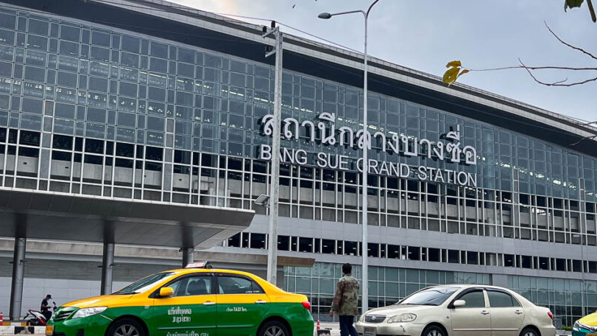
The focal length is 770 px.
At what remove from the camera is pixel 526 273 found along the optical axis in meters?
60.0

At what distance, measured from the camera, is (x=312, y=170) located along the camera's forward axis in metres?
52.2

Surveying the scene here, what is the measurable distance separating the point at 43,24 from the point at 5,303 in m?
16.3

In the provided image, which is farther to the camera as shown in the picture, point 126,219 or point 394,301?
point 394,301

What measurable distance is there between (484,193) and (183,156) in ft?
80.1

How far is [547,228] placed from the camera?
62117 mm

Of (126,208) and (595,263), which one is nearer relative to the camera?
(126,208)

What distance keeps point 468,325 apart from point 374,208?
39.7 m

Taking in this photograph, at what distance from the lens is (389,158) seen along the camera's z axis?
5424 cm

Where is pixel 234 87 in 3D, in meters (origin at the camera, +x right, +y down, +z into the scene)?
(-4.09, -5.15, 49.23)

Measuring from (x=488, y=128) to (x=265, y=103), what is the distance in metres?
18.9

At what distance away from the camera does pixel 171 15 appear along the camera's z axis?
4450 centimetres

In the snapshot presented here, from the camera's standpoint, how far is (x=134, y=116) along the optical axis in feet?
147

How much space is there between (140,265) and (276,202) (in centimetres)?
2449

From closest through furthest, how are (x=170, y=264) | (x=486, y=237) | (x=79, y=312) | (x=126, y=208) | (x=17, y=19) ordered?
(x=79, y=312)
(x=126, y=208)
(x=17, y=19)
(x=170, y=264)
(x=486, y=237)

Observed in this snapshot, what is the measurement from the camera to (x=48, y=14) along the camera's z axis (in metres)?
42.6

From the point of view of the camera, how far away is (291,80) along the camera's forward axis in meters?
51.8

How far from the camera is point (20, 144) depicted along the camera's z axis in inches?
1640

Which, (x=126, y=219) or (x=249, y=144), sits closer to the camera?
(x=126, y=219)

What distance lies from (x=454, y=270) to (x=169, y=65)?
84.9 ft

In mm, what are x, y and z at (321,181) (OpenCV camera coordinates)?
(1544, 922, 52446)

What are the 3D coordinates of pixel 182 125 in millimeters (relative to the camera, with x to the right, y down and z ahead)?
(-7076, -2575, 46808)

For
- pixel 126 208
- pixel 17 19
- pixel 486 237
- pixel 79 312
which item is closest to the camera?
pixel 79 312
